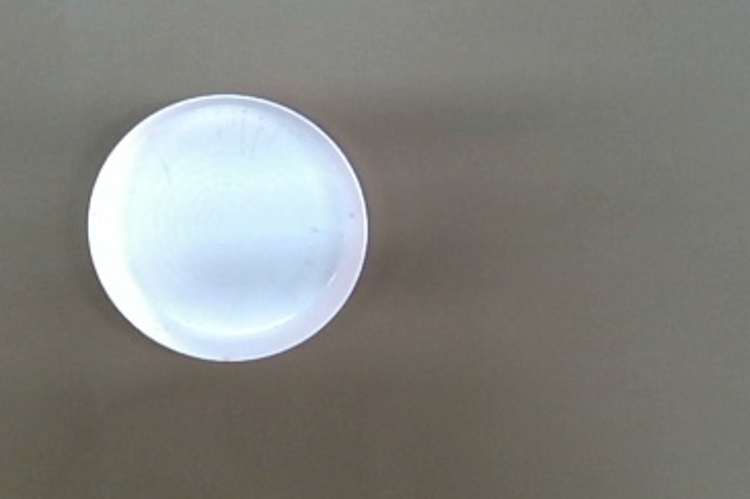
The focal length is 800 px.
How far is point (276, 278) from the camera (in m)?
0.555
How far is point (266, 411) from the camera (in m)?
0.588
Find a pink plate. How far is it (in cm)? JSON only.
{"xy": [229, 224], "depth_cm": 54.5}
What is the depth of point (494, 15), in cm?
51.2
